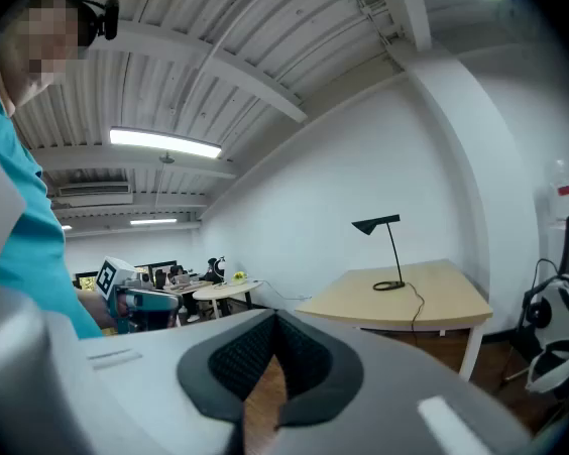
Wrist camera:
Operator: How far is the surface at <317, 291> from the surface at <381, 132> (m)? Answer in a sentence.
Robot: From the surface at <317, 291> to the surface at <381, 132> it is 2.12 m.
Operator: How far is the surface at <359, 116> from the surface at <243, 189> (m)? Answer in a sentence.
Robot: From the surface at <359, 116> to the surface at <243, 189> it is 2.46 m.
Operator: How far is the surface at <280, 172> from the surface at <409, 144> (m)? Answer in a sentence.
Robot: From the surface at <280, 172> to the surface at <409, 144> it is 1.81 m.
